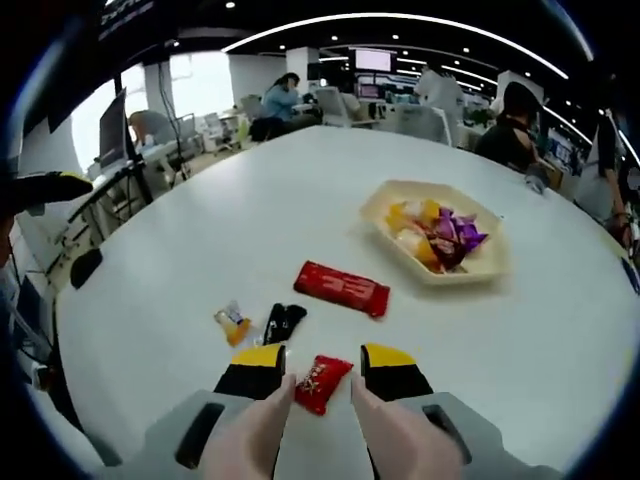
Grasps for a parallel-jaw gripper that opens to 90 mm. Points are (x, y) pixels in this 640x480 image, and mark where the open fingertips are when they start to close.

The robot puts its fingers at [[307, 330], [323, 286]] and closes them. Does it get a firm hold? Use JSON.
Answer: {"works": false, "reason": "finger_hits_object"}

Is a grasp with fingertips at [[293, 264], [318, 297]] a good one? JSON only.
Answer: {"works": false, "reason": "finger_hits_object"}

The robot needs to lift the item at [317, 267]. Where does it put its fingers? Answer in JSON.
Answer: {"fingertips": [[332, 312], [350, 271]]}

